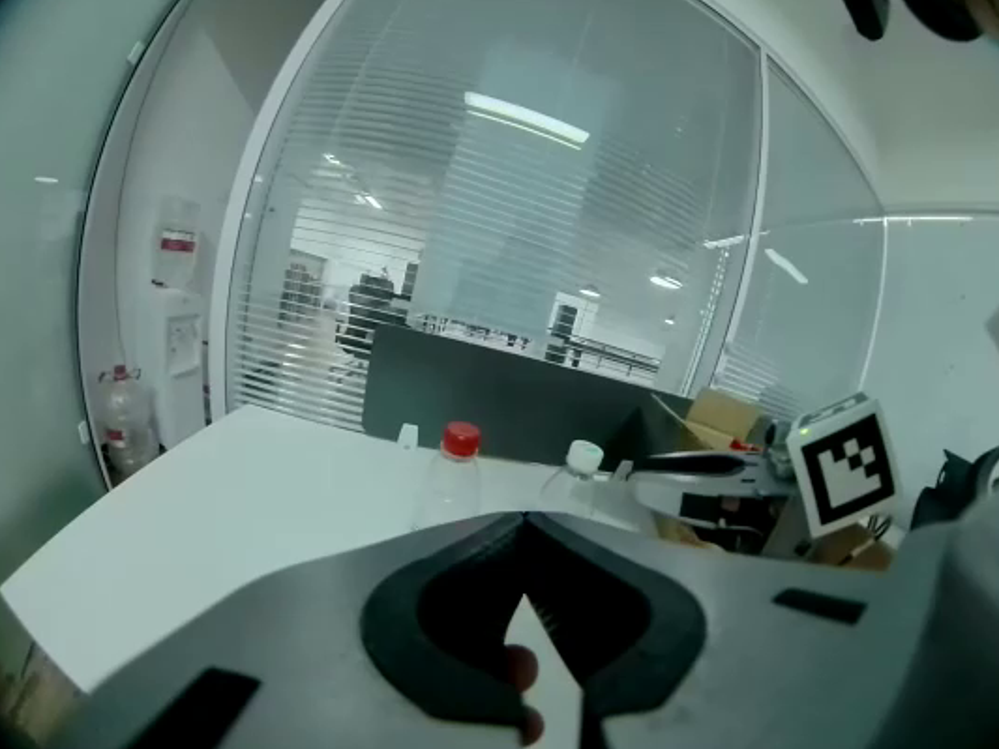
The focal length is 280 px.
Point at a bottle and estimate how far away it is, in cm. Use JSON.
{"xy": [450, 493], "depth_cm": 23.1}
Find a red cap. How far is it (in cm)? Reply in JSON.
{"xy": [463, 437], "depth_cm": 23.0}
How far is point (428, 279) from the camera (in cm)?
57.7
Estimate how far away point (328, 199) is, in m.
0.48
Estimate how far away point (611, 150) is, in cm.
55.7
